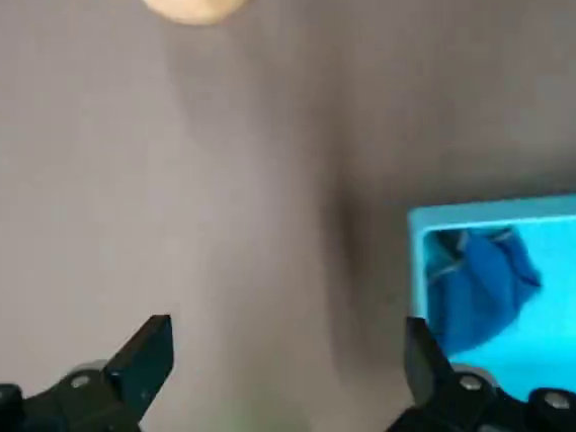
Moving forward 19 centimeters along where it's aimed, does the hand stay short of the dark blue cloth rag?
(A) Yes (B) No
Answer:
A
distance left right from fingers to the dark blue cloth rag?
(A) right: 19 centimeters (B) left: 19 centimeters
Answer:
A
